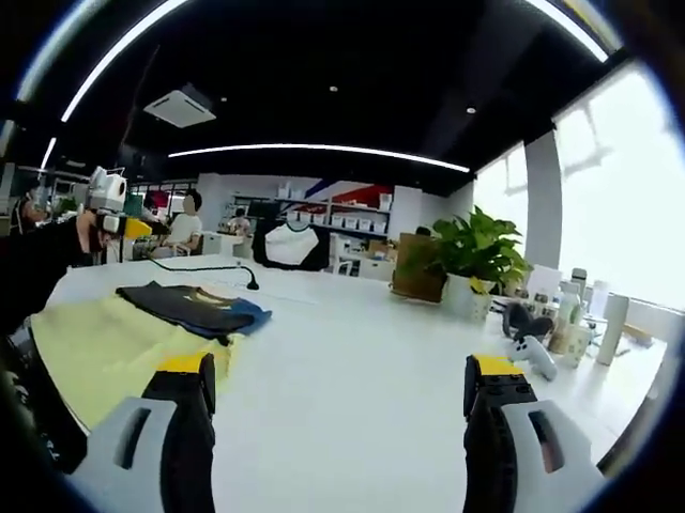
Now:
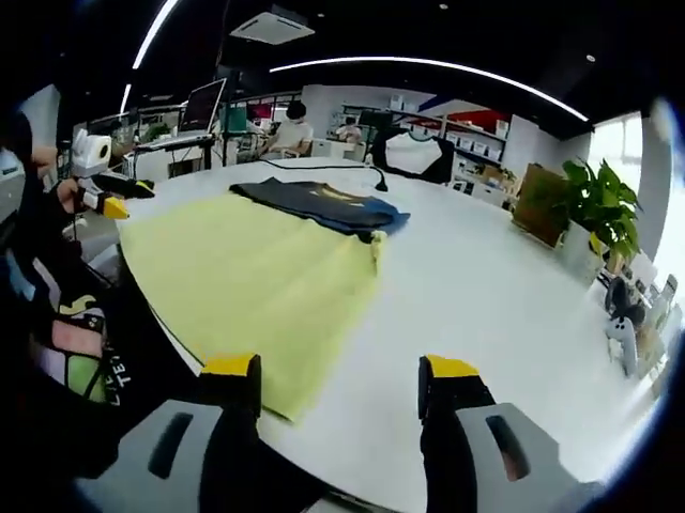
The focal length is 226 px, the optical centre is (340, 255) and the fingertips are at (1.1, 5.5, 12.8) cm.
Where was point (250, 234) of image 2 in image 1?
[129, 340]
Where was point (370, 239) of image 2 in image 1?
[227, 343]
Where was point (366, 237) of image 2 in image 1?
[224, 341]
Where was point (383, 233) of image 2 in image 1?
[239, 335]
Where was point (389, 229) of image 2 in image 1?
[247, 330]
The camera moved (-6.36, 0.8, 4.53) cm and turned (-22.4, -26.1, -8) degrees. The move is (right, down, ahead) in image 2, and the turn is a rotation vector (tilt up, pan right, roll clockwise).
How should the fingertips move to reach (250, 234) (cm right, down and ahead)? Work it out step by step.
Match in image 1: (129, 340)
Lens distortion: too large to triangulate
Depth ≈ 27.9 cm
Right of the camera ≈ -11.7 cm
Down from the camera ≈ -2.8 cm
Offset = (right, down, depth) − fingertips = (-11.7, -2.8, 27.9) − (1.1, 5.5, 12.8) = (-12.8, -8.3, 15.1) cm
Between the fingers? no
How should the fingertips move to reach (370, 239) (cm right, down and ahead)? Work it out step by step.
Match in image 1: (227, 343)
Lens distortion: too large to triangulate
Depth ≈ 29.8 cm
Right of the camera = (x − centre x) × depth / focal length = (370 − 340) × 29.8 / 226 = 4.0 cm
Down from the camera = (y − centre y) × depth / focal length = (239 − 255) × 29.8 / 226 = -2.1 cm
Offset = (right, down, depth) − fingertips = (4.0, -2.1, 29.8) − (1.1, 5.5, 12.8) = (2.9, -7.6, 17.0) cm
Between the fingers? no
